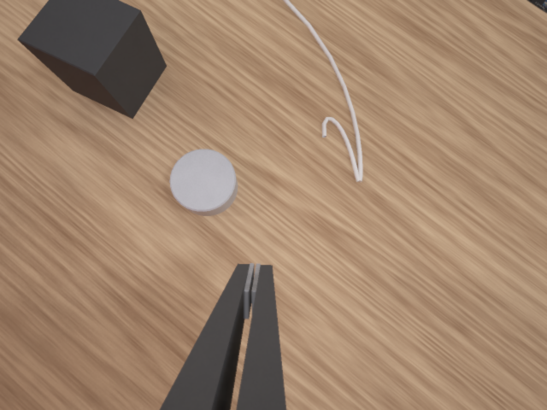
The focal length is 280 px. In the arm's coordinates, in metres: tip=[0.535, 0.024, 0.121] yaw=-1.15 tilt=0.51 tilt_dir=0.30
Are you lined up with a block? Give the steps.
Block: pixel (97, 50)
Going straight down, the gripper lands at: (256, 270)
Error right in the picture ≈ -0.106 m
Error up in the picture ≈ 0.134 m
Picture right, in the arm's axes = (cos(yaw), sin(yaw)) = (cos(-1.15), sin(-1.15)) = (0.408, -0.913)
Picture up, in the arm's axes = (-sin(yaw), cos(yaw)) = (0.913, 0.408)
Move = error right * picture right + error up * picture up = -0.106 * (0.408, -0.913) + 0.134 * (0.913, 0.408) = (0.079, 0.151) m
Target = tip + move = (0.535, 0.024) + (0.079, 0.151) = (0.614, 0.175) m
Distance to move = sqrt(0.079^2 + 0.151^2) = 0.170 m
Lined up (within 0.02 m)? 0.170 >= 0.02, so no
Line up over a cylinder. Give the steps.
Cylinder: pixel (204, 182)
Going straight down, the gripper lands at: (256, 270)
Error right in the picture ≈ -0.039 m
Error up in the picture ≈ 0.060 m
Picture right, in the arm's axes = (cos(yaw), sin(yaw)) = (cos(-1.15), sin(-1.15)) = (0.408, -0.913)
Picture up, in the arm's axes = (-sin(yaw), cos(yaw)) = (0.913, 0.408)
Move = error right * picture right + error up * picture up = -0.039 * (0.408, -0.913) + 0.060 * (0.913, 0.408) = (0.039, 0.060) m
Target = tip + move = (0.535, 0.024) + (0.039, 0.060) = (0.574, 0.084) m
Distance to move = sqrt(0.039^2 + 0.060^2) = 0.072 m
Lined up before the move (within 0.02 m)? 0.072 >= 0.02, so no
